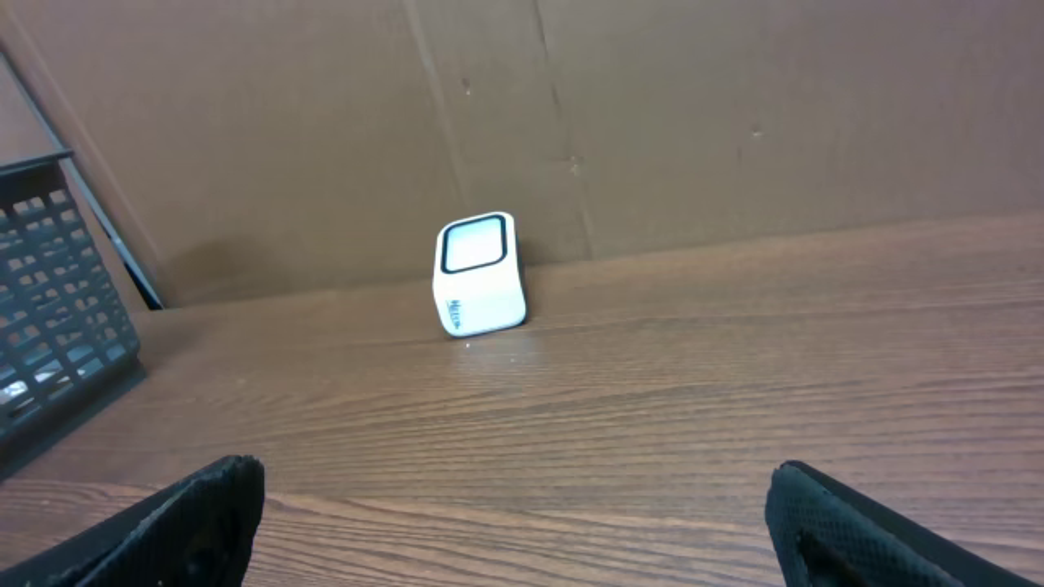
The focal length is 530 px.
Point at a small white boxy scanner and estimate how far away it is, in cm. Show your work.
Pixel: (477, 284)
Endpoints: (433, 281), (520, 268)
Size in the image = √((520 − 433)² + (281 − 268)²) = 88 px
Real size ≈ 9.1 cm
Depth = focal length × real size ÷ size in the image = 530 × 9.1 ÷ 88 = 54.8 cm
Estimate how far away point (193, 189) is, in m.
0.809
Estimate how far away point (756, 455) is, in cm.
32.1
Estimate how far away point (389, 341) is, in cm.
59.2
